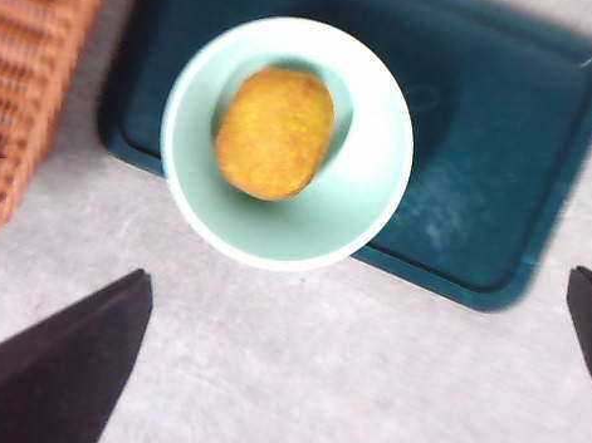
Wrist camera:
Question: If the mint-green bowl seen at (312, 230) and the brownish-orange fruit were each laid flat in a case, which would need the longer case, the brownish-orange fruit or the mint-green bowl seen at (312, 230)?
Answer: The mint-green bowl.

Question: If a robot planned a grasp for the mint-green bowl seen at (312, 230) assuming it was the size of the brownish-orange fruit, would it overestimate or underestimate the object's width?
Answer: Underestimate.

